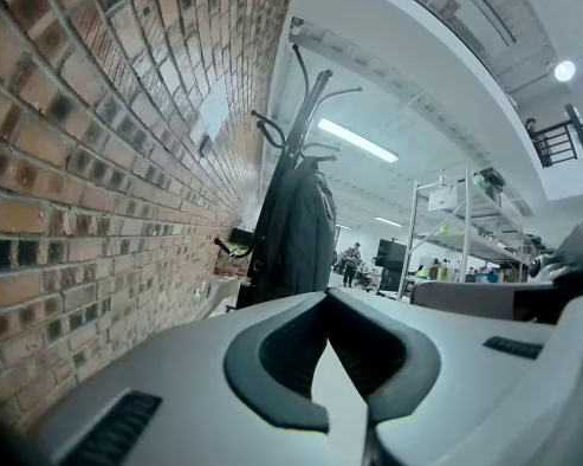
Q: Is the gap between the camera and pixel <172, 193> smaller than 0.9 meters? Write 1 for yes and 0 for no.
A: 1
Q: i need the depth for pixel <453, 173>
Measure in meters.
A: 2.114 meters
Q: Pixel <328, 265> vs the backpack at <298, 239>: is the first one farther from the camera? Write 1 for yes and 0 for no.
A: 1
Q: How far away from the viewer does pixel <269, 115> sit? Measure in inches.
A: 77.7 inches
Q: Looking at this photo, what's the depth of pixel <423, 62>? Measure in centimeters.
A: 79.5 centimeters
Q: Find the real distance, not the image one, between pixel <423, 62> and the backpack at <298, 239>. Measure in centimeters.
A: 179.1 centimeters
